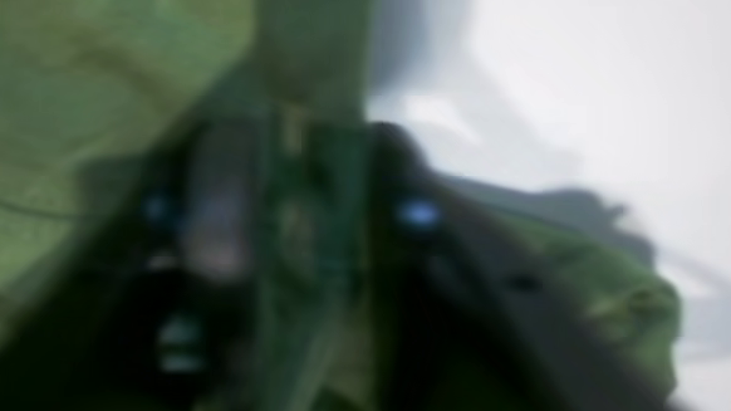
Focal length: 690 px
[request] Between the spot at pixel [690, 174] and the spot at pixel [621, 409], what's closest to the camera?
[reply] spot at pixel [621, 409]
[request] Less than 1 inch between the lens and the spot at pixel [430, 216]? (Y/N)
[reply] N
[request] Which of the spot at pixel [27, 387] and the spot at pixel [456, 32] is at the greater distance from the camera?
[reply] spot at pixel [456, 32]
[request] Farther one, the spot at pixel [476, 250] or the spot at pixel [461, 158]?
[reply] spot at pixel [461, 158]
